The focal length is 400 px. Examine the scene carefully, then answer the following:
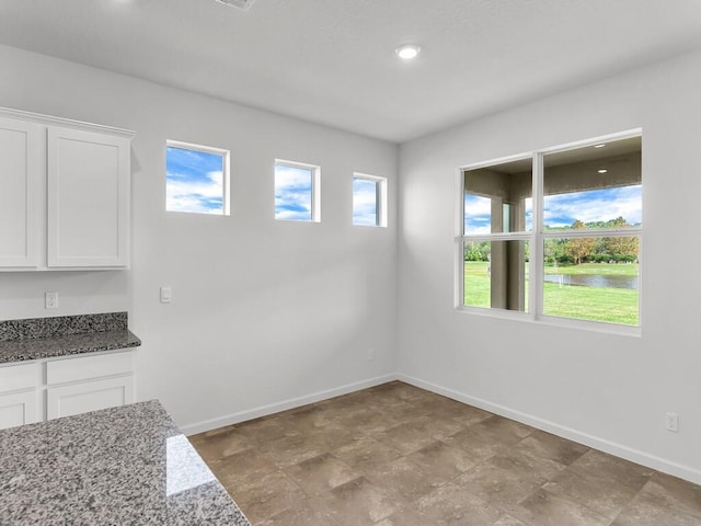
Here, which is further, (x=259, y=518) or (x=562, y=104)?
(x=562, y=104)

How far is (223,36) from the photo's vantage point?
2469 mm

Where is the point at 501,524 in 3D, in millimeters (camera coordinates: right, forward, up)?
(827, 2221, -1435)

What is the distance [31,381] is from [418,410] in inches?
118

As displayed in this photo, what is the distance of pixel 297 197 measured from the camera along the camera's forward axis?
13.3ft

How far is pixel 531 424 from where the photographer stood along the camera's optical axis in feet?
11.5

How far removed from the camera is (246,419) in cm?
361

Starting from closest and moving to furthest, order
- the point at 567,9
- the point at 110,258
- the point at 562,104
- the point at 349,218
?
the point at 567,9 → the point at 110,258 → the point at 562,104 → the point at 349,218

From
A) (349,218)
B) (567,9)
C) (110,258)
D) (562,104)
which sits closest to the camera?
(567,9)

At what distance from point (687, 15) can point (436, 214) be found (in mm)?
2448

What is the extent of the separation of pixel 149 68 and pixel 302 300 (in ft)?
7.51

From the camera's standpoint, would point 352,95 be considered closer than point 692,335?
No

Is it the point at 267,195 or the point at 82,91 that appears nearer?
the point at 82,91

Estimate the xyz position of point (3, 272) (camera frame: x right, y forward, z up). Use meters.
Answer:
(-2.17, 2.53, -0.06)

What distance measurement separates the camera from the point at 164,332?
3184 mm

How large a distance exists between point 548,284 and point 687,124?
149 centimetres

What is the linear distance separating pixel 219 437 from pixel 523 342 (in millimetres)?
2700

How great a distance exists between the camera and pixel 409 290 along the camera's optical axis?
4676mm

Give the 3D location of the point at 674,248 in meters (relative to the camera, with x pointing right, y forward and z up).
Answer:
(2.18, 2.72, 0.10)

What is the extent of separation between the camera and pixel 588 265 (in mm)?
3283

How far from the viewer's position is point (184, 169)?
3.38 meters

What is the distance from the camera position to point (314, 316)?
4.08 meters

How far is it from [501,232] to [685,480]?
7.36ft
